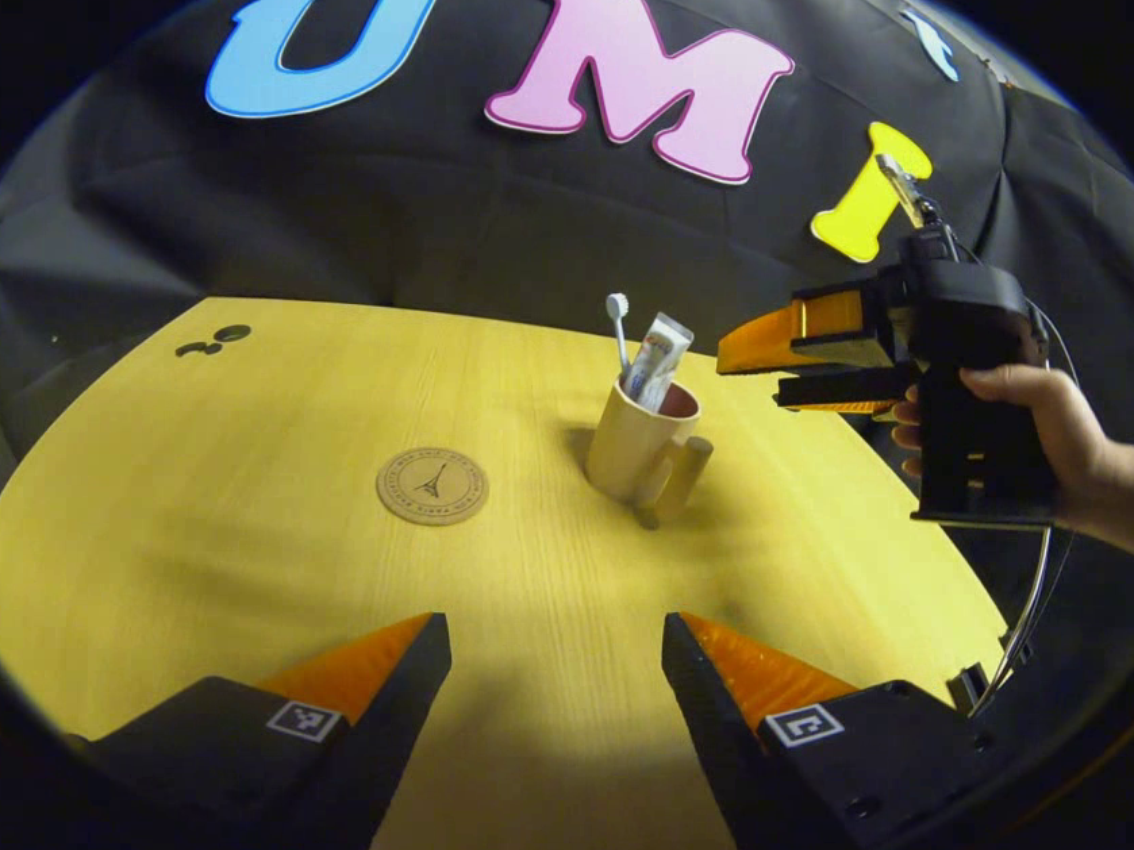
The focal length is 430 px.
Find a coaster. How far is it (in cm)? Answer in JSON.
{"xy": [434, 487], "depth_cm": 32.6}
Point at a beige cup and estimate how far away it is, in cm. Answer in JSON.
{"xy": [645, 453], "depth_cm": 33.8}
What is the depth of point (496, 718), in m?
0.186
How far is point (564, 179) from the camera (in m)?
0.454
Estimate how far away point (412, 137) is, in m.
0.379
